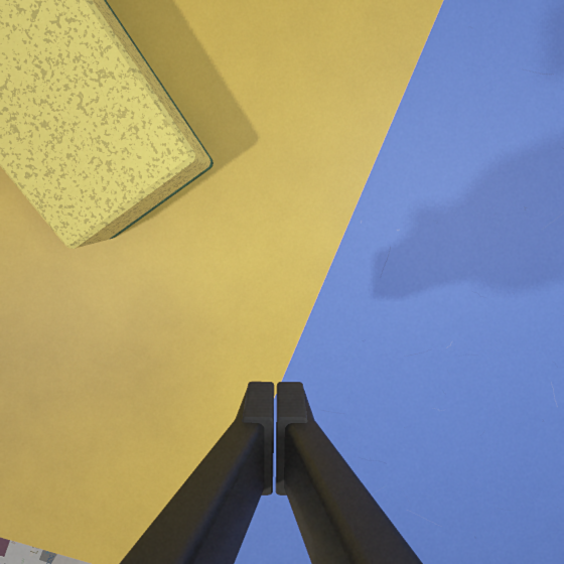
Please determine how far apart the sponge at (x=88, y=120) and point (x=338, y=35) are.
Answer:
4.6 inches
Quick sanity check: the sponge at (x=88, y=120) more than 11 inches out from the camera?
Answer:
no
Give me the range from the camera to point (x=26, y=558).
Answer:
58.1 inches
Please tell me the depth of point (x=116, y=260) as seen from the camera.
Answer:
7.3 inches
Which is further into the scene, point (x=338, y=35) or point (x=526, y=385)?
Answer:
point (x=526, y=385)
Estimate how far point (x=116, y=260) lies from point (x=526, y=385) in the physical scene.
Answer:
9.8 inches
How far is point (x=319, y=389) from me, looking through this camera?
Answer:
8.1 inches
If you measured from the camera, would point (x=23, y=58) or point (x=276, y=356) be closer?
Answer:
point (x=23, y=58)
